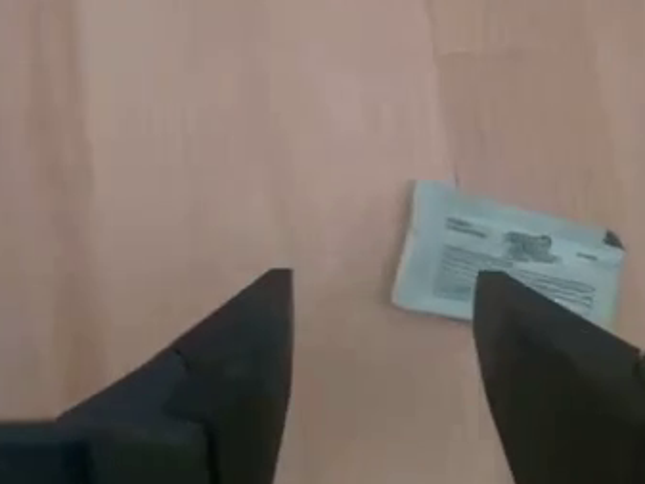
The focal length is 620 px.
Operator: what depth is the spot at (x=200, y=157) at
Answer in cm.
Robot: 16.3 centimeters
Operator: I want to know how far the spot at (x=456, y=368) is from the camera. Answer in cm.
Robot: 16.4 centimeters
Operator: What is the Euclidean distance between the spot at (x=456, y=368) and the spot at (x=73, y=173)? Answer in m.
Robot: 0.111 meters
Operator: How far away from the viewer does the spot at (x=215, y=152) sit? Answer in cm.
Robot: 16.3 centimeters
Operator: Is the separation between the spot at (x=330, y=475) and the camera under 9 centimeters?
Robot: nope
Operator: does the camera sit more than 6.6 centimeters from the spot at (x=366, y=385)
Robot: yep
